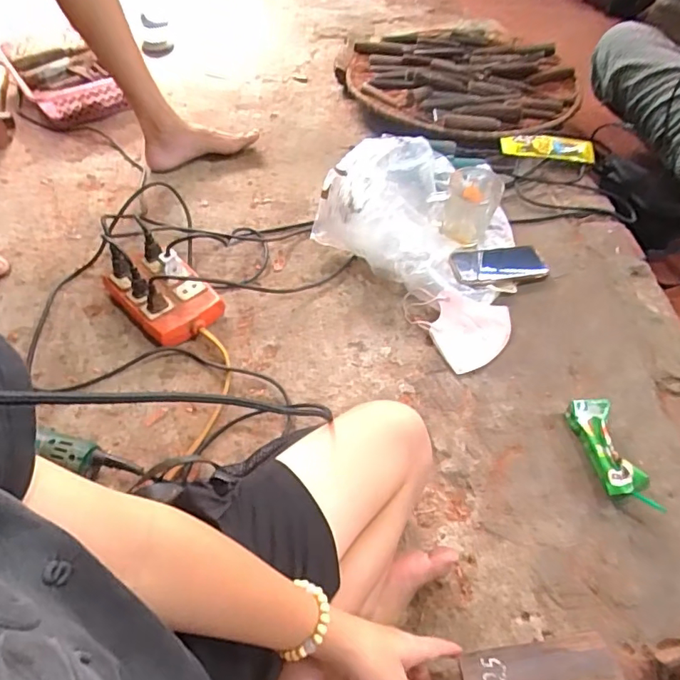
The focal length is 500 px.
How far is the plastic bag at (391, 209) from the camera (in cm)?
79.4
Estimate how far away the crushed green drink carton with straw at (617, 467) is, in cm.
58.0
